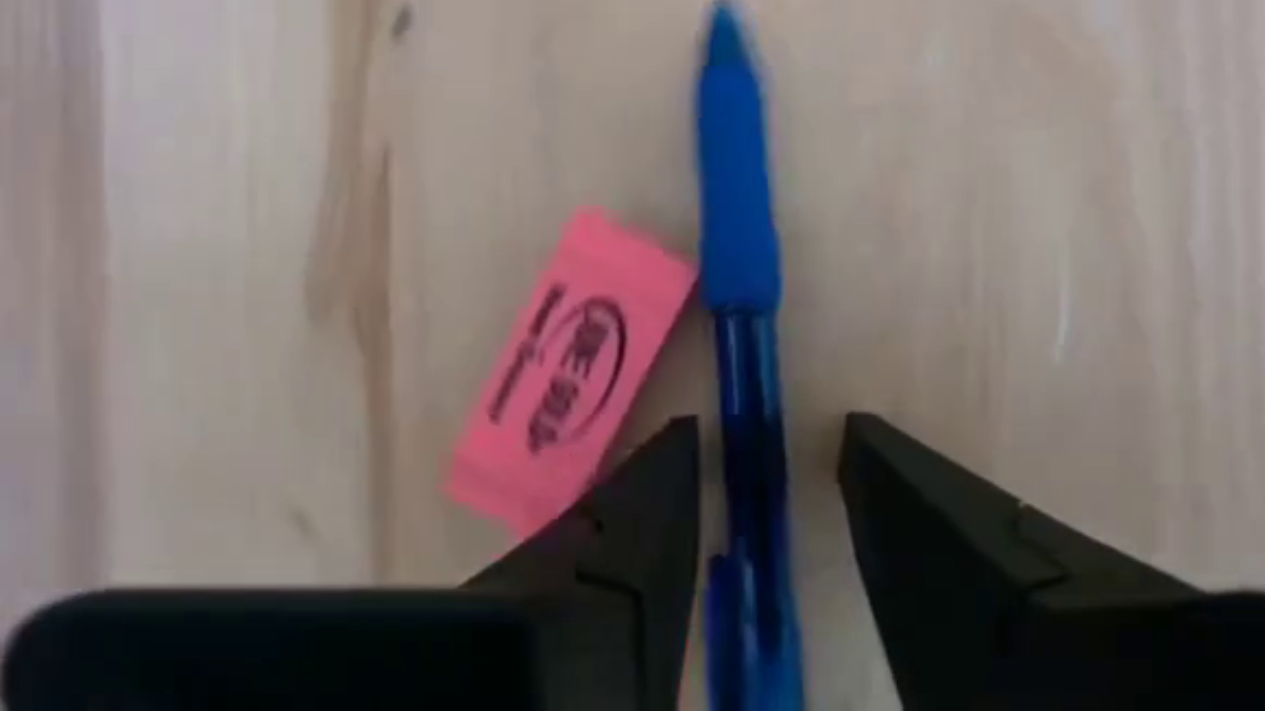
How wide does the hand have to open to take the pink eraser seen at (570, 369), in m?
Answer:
Roughly 0.017 metres
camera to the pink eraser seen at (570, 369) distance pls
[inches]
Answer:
Roughly 3.5 inches
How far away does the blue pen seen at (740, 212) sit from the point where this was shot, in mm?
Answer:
Roughly 88 millimetres
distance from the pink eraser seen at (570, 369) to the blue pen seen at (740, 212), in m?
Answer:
Roughly 0.029 metres
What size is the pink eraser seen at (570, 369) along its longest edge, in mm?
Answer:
Roughly 41 millimetres
